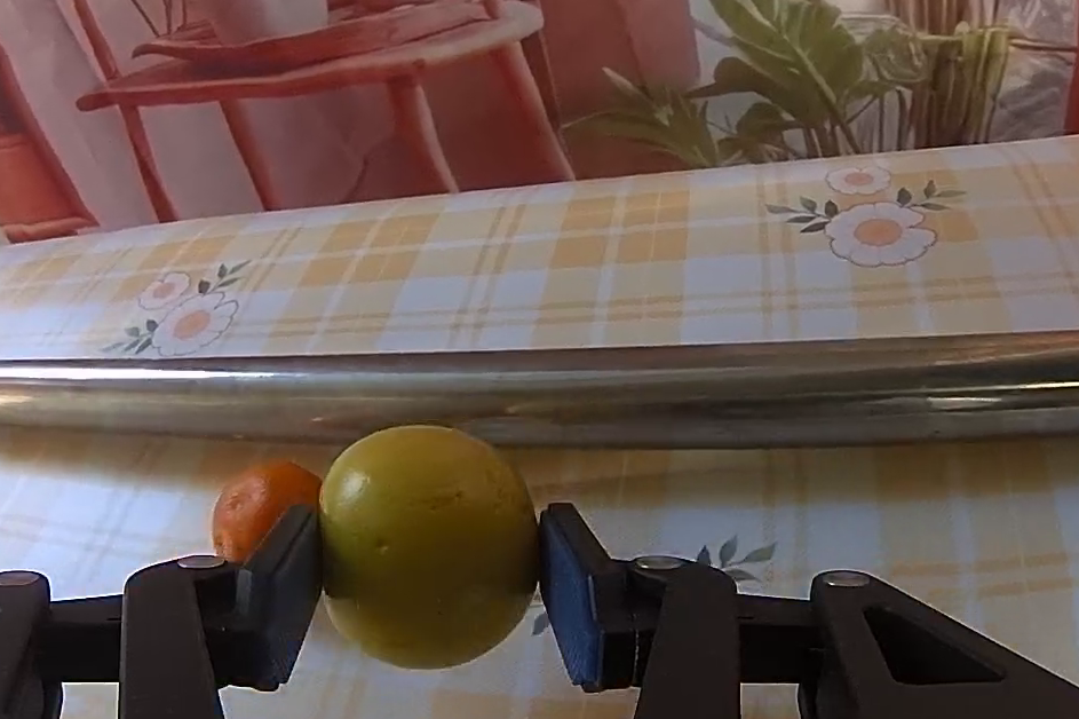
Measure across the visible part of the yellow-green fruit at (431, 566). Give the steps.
True size: about 4.0 cm
Edge pixels: (422, 425), (438, 669)
Apparent size = sqrt((438 - 422)^2 + (669 - 425)^2) = 245 px
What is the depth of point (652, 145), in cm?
63.9
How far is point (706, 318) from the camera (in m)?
0.259
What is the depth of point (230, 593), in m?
0.099
